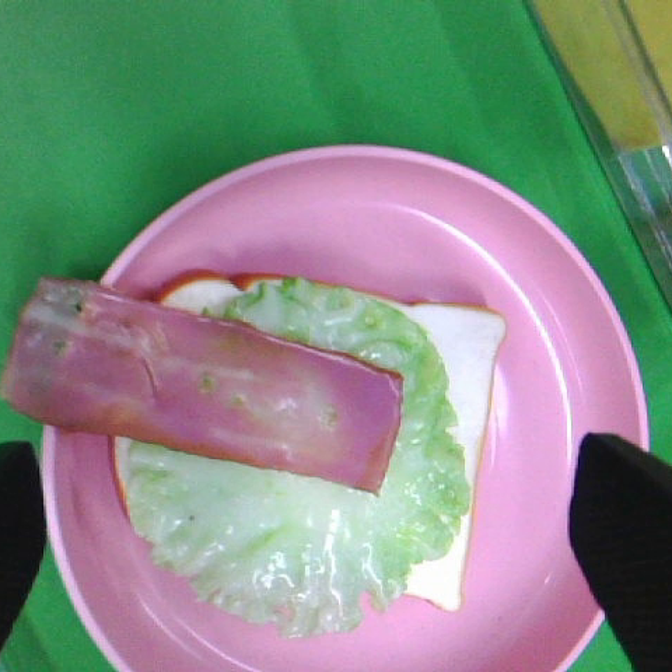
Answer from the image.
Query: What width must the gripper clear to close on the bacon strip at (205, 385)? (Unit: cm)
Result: approx. 4.2 centimetres
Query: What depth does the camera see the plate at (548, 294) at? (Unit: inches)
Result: approx. 10.3 inches
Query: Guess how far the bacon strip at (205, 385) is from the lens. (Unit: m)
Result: approx. 0.219 metres
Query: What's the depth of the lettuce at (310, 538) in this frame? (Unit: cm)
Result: approx. 23.2 centimetres
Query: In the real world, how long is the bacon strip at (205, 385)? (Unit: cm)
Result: approx. 12.4 centimetres
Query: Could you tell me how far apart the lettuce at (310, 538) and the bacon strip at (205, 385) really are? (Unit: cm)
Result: approx. 6.4 centimetres
